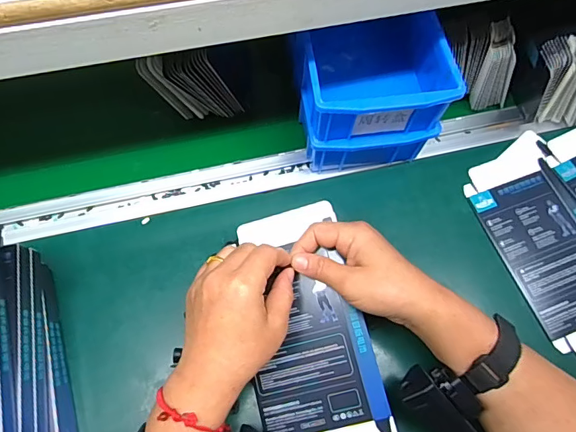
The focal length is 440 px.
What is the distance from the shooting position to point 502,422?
0.347 meters

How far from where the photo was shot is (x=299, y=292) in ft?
1.306

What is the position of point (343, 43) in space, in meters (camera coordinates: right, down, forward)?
(0.060, -0.186, 0.474)

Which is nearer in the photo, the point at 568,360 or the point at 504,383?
the point at 504,383

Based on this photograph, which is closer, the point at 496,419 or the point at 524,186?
the point at 496,419

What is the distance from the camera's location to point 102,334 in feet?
1.339

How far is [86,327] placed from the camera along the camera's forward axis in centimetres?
41.0

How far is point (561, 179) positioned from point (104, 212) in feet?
1.640

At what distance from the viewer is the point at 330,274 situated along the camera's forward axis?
36.4cm

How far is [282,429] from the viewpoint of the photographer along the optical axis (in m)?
0.378

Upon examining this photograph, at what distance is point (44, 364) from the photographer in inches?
14.06

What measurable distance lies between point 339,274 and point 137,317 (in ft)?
0.657

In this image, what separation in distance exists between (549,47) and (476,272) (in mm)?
237

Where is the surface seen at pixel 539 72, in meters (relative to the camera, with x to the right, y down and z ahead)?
(0.258, -0.147, 0.451)

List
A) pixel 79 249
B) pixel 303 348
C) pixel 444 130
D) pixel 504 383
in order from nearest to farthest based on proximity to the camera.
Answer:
1. pixel 504 383
2. pixel 303 348
3. pixel 79 249
4. pixel 444 130

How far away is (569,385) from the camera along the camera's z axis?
1.143 ft

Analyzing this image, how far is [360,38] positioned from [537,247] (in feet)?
0.962

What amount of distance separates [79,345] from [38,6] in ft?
0.944

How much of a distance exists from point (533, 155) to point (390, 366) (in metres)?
0.298

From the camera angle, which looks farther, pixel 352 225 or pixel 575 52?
pixel 575 52

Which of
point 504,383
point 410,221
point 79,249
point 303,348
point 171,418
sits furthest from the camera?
point 410,221

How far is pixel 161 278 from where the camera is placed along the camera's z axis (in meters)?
0.432

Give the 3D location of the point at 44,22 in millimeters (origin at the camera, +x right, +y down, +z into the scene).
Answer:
(-153, -121, 276)
